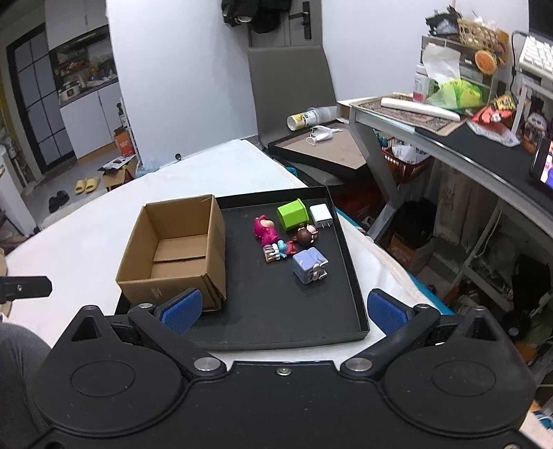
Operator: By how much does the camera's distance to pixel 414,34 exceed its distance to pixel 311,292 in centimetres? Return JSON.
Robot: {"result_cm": 16.2}
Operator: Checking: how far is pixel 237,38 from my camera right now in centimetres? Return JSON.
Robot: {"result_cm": 140.2}
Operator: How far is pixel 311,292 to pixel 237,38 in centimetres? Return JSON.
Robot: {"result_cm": 177.3}
